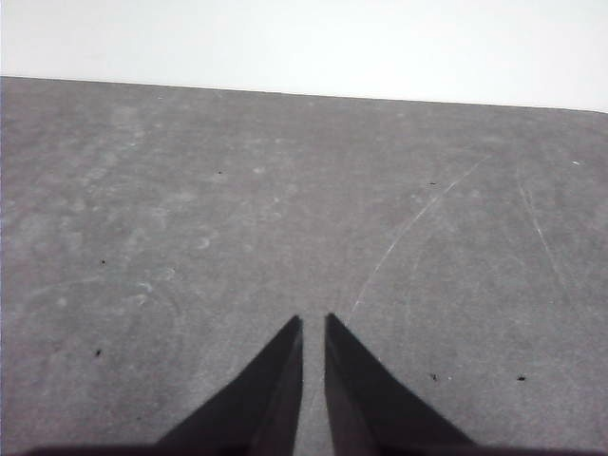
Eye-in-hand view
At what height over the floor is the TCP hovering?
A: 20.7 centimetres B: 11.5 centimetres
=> B
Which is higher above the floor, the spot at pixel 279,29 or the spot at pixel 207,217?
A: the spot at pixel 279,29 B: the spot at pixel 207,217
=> A
